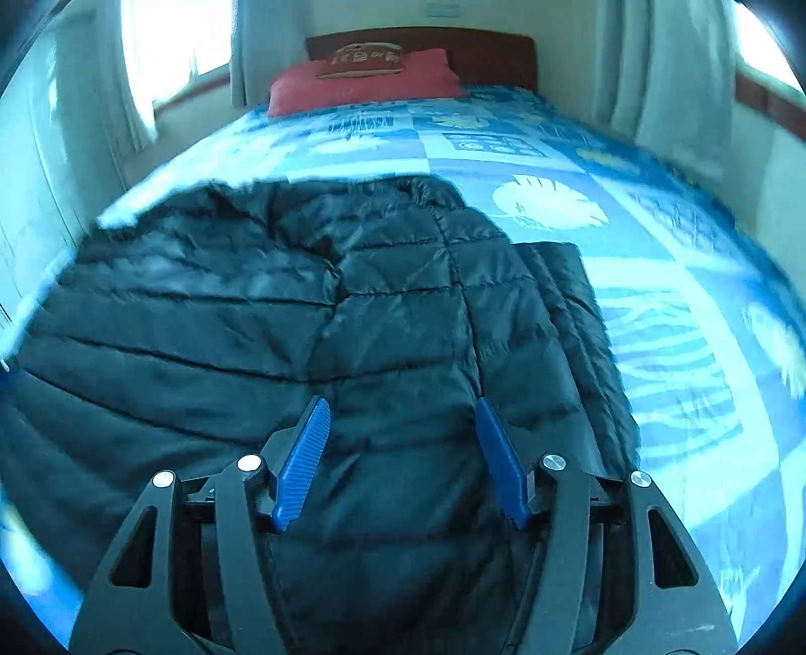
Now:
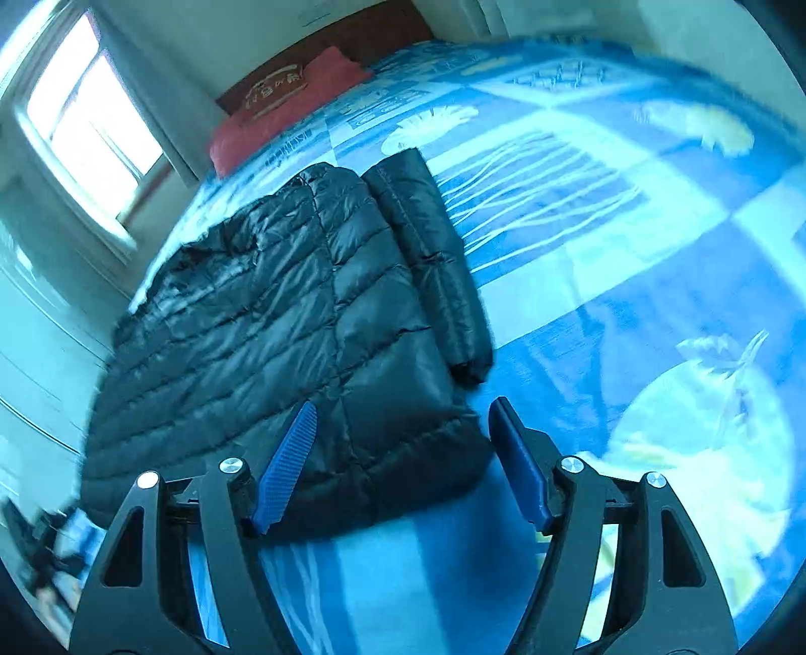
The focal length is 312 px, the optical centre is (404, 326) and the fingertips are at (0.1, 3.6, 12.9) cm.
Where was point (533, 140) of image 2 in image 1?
[674, 306]
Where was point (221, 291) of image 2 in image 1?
[256, 313]
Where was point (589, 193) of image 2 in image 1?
[711, 407]
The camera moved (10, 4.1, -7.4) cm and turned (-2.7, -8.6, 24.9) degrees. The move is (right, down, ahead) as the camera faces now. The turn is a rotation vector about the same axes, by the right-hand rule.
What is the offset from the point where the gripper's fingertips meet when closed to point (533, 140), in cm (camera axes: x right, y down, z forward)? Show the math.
Match in image 1: (674, 306)
Lens distortion: too large to triangulate
Depth by eye ≈ 22.2 cm
Right of the camera ≈ 11.4 cm
Down from the camera ≈ -16.4 cm
From the fingertips = (right, down, depth) - fingertips = (11.4, -16.4, 22.2) - (0.1, 3.6, 12.9) = (11.3, -20.0, 9.3) cm
Between the fingers? no
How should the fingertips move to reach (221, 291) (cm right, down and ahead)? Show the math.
Match in image 1: (256, 313)
Lens distortion: too large to triangulate
Depth by eye ≈ 21.7 cm
Right of the camera ≈ -14.5 cm
Down from the camera ≈ -2.7 cm
From the fingertips = (right, down, depth) - fingertips = (-14.5, -2.7, 21.7) - (0.1, 3.6, 12.9) = (-14.6, -6.3, 8.8) cm
Between the fingers? no
